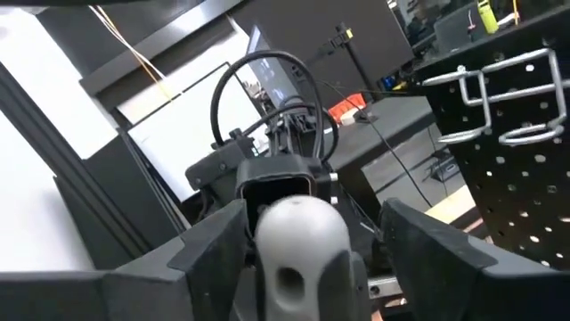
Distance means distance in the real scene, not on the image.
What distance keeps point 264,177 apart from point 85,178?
48.7 centimetres

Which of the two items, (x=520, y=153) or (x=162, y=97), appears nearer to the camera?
(x=520, y=153)

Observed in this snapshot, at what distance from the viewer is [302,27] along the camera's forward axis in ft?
10.005

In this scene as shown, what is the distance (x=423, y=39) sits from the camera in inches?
126.50

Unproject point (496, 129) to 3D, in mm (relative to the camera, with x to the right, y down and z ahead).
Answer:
(140, -21, 195)

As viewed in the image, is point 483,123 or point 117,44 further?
point 117,44

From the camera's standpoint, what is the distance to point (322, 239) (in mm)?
101

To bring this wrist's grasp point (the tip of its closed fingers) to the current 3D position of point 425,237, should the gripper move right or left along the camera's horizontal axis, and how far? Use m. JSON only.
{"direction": "right", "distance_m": 0.025}

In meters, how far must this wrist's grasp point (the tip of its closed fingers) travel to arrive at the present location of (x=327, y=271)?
0.022

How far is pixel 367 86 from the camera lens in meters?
1.366

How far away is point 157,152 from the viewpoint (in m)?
2.872

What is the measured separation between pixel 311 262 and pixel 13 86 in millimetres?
696

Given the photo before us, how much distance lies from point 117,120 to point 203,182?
3.446 metres

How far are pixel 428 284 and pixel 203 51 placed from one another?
10.859ft

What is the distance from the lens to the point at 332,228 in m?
0.104

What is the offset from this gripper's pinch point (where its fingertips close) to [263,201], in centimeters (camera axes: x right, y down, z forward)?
(-2.7, 0.6, 6.3)

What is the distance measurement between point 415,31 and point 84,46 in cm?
358.6

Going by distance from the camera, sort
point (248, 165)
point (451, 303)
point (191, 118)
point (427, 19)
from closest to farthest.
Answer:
1. point (451, 303)
2. point (248, 165)
3. point (191, 118)
4. point (427, 19)

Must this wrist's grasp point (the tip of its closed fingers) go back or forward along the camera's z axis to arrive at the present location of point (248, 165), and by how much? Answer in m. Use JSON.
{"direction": "forward", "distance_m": 0.081}

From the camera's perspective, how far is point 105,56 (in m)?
3.031

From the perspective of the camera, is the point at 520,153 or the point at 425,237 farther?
the point at 520,153

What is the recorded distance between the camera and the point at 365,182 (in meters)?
0.923

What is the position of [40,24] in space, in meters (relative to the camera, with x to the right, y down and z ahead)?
(-2.593, -1.409, 2.970)

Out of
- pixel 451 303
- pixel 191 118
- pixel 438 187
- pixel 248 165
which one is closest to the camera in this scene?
pixel 451 303

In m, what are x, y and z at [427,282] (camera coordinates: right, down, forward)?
(0.036, 0.032, 0.076)

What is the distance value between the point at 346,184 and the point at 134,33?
10.047 ft

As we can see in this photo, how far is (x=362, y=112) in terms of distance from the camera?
1212 millimetres
